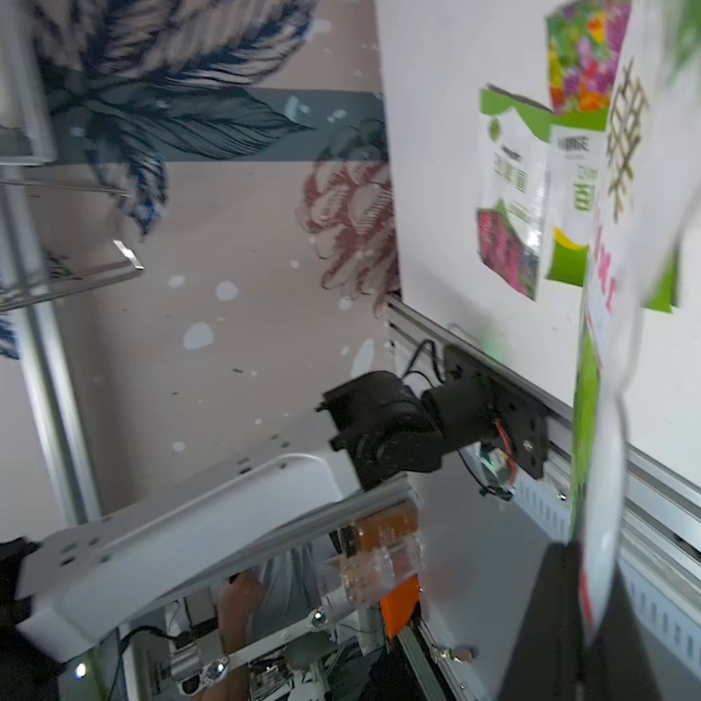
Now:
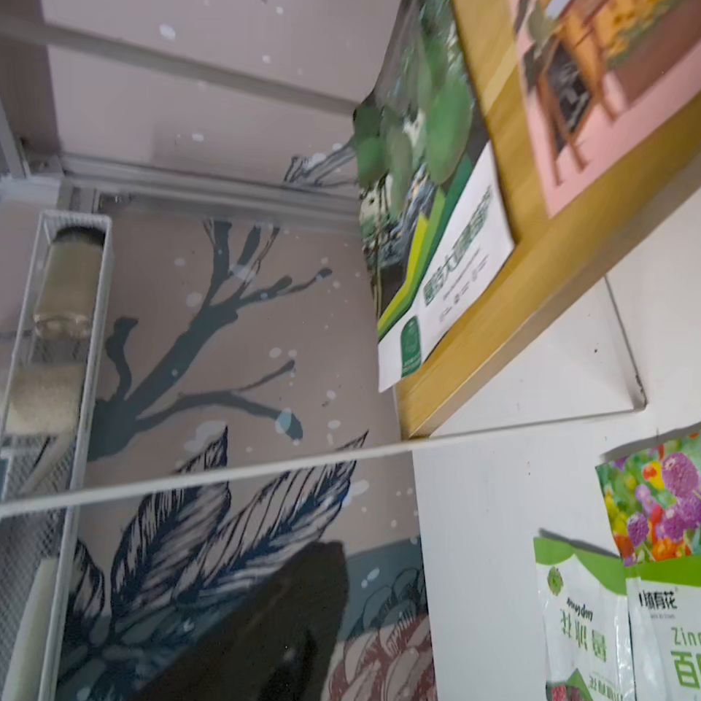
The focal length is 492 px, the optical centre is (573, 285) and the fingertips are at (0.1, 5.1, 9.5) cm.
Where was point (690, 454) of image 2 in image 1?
[636, 4]
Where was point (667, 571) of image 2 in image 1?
[587, 121]
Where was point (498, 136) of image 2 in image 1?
out of view
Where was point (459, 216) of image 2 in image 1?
out of view
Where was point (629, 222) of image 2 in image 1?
out of view
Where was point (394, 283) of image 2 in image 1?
out of view
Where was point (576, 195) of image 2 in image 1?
out of view
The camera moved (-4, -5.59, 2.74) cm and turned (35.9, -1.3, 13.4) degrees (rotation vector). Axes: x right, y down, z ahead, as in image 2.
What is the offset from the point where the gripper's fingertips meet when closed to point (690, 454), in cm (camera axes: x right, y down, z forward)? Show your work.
In image 1: (636, 4)
Lens distortion: small, but non-square pixels can throw off triangulation
Estimated depth ≈ 29.2 cm
Right of the camera ≈ 6.9 cm
Down from the camera ≈ 9.3 cm
From the fingertips = (right, down, depth) − fingertips = (6.9, 9.3, 29.2) − (0.1, 5.1, 9.5) = (6.8, 4.2, 19.7) cm
Between the fingers? no
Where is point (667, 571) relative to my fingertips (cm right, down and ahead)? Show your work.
In image 1: (587, 121)
Lens distortion: small, but non-square pixels can throw off triangulation
Estimated depth ≈ 30.1 cm
Right of the camera ≈ 5.8 cm
Down from the camera ≈ 16.4 cm
From the fingertips = (right, down, depth) − fingertips = (5.8, 16.4, 30.1) − (0.1, 5.1, 9.5) = (5.7, 11.3, 20.6) cm
Between the fingers? no
